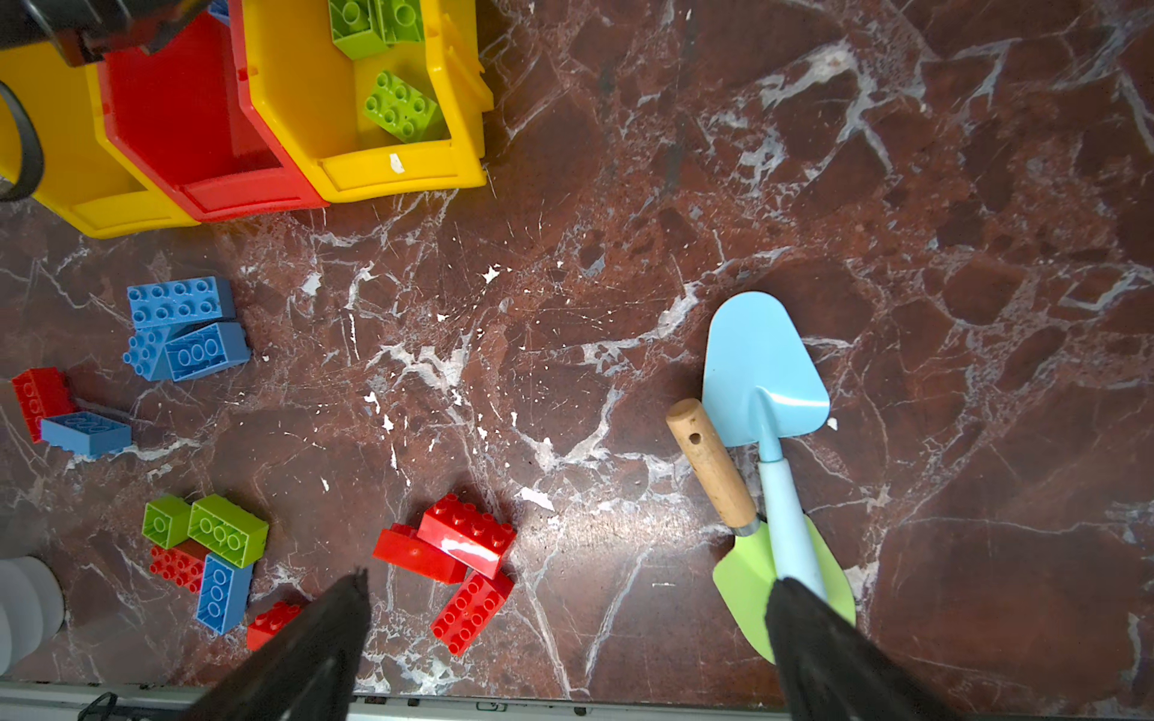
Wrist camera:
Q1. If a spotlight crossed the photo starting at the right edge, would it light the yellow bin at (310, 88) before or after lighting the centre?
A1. After

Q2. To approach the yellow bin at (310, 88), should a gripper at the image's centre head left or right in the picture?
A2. Left

